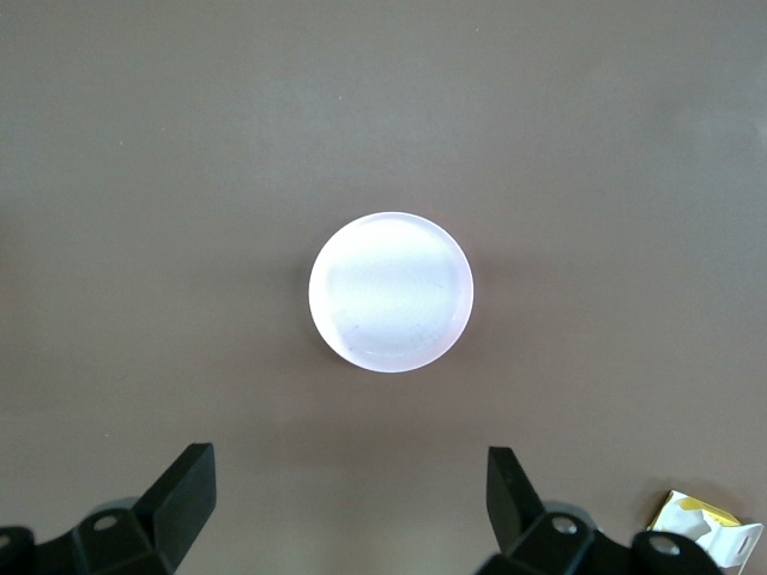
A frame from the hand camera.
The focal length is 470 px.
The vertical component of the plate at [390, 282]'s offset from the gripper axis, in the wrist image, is 25 mm up.
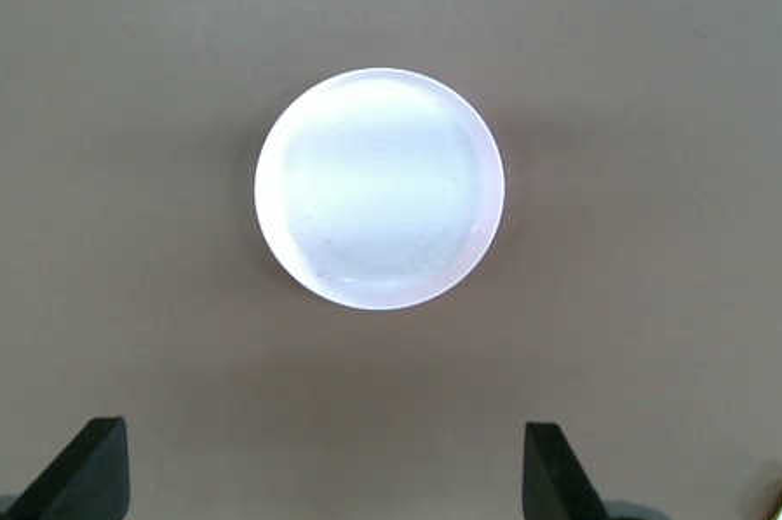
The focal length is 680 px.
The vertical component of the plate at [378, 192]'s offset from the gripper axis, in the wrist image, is 20 mm up.
